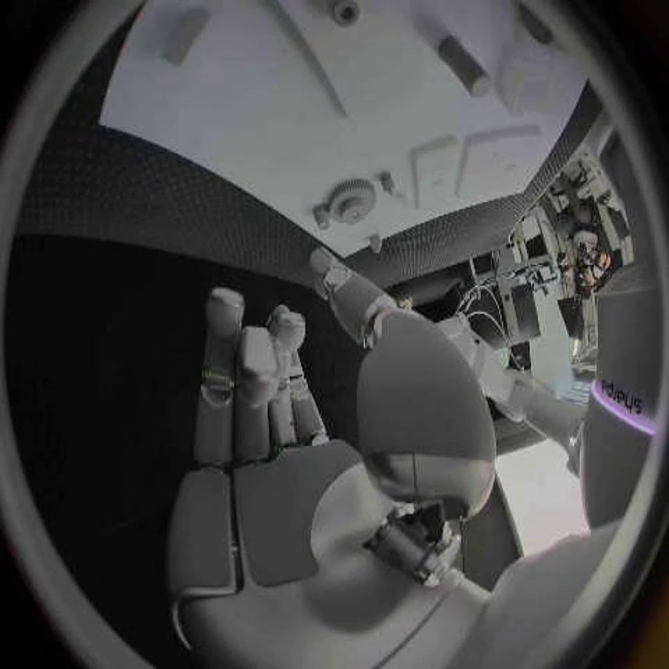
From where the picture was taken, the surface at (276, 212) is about 21 centimetres away.
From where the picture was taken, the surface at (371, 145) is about 14 centimetres away.
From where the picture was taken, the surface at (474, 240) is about 41 centimetres away.
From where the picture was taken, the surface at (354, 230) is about 29 centimetres away.
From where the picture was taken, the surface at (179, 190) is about 13 centimetres away.
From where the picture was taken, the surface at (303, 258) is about 35 centimetres away.
